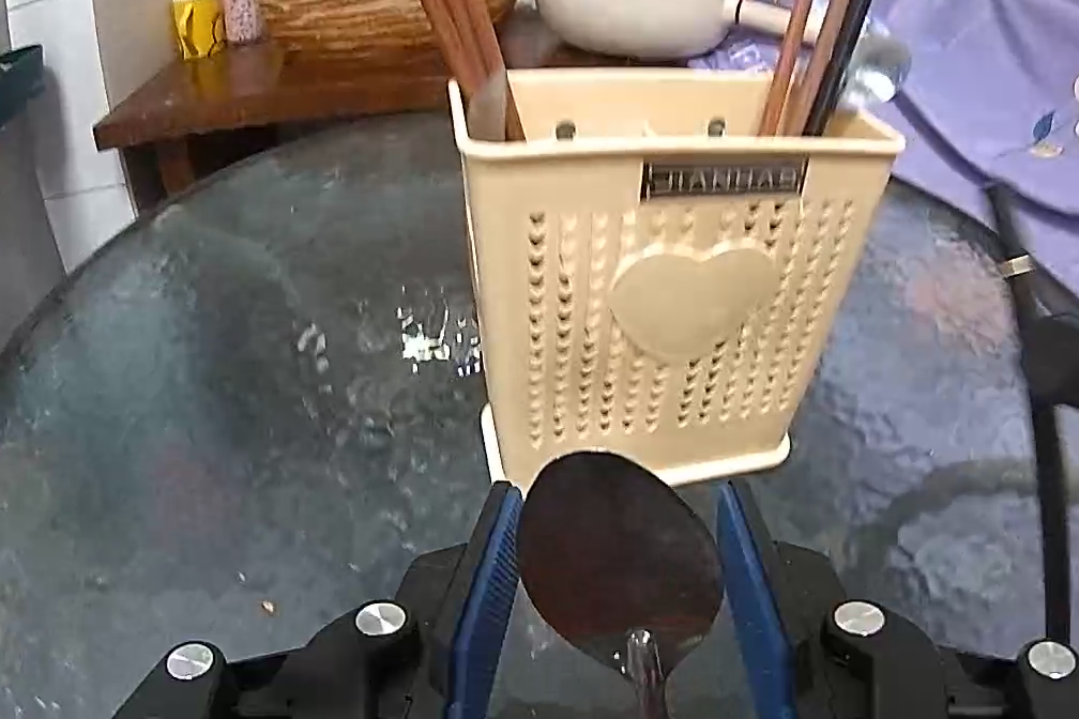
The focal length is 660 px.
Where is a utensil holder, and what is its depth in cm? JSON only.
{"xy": [658, 271], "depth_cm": 20.0}
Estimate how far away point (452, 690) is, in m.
0.071
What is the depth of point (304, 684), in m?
0.065
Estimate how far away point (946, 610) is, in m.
0.231
